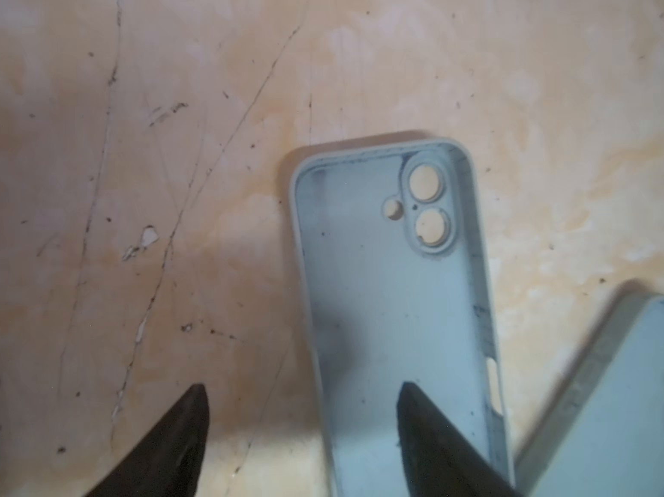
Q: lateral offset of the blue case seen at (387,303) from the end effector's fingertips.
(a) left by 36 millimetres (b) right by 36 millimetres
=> b
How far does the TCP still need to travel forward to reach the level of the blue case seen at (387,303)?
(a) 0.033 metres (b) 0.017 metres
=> a
